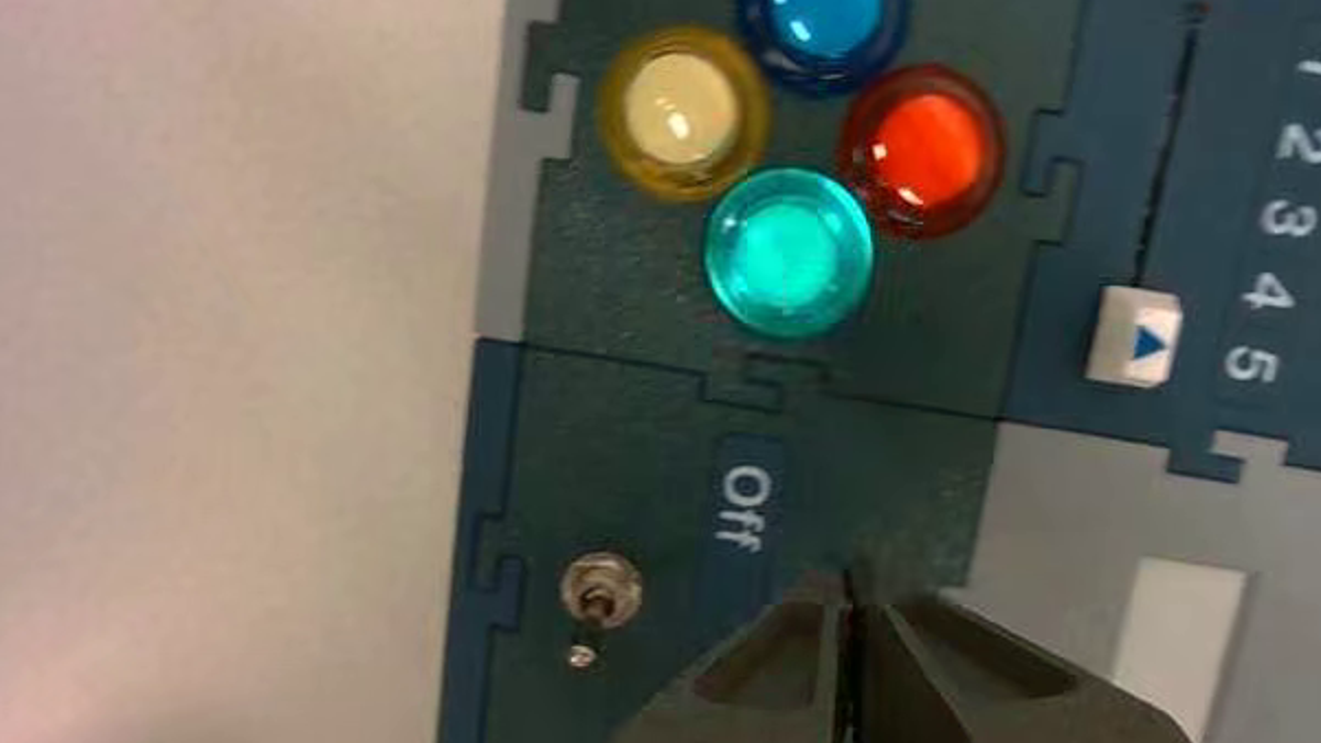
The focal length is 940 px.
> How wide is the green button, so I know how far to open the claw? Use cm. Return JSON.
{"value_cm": 3.3}
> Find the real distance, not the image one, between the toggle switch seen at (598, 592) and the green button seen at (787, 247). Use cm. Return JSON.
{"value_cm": 8.3}
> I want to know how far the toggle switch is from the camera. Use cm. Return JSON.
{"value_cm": 20.0}
